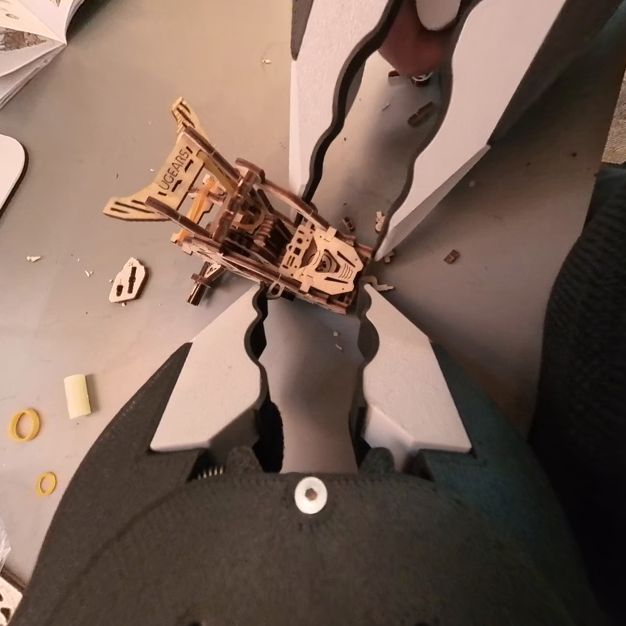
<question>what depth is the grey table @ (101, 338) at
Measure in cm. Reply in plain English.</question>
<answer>It's roughly 17.6 centimetres from the lens.</answer>
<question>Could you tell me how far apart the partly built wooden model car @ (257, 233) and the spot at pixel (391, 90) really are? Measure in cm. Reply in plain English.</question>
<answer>Approximately 14.4 centimetres.</answer>
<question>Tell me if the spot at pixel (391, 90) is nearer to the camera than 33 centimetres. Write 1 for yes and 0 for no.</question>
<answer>1</answer>
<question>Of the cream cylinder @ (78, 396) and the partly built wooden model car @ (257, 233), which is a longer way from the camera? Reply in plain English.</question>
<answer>The cream cylinder is deeper.</answer>
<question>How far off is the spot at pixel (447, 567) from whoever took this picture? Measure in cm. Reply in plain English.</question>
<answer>It's 4.1 centimetres away.</answer>
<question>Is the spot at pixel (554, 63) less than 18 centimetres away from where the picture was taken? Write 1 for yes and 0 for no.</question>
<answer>1</answer>
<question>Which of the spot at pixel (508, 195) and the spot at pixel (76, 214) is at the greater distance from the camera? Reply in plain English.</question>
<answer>The spot at pixel (76, 214), I'd say.</answer>
